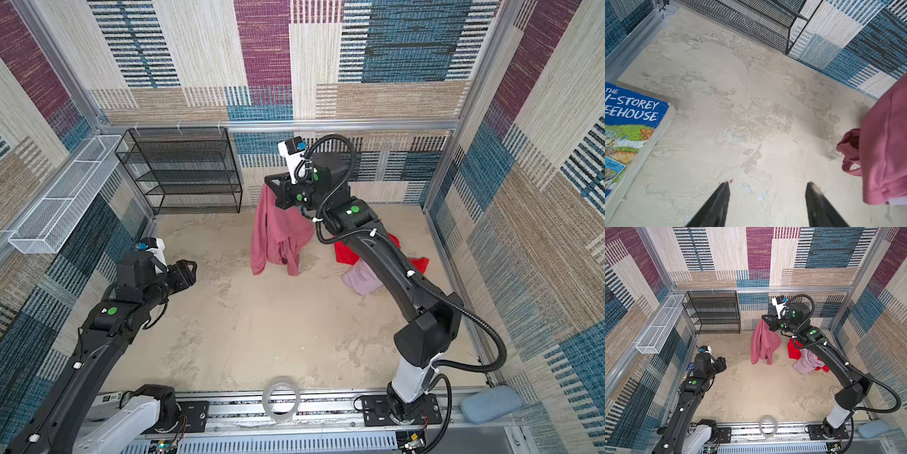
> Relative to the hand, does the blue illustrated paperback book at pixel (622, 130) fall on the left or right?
left
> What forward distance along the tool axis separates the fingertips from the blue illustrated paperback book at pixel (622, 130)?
about 133 millimeters
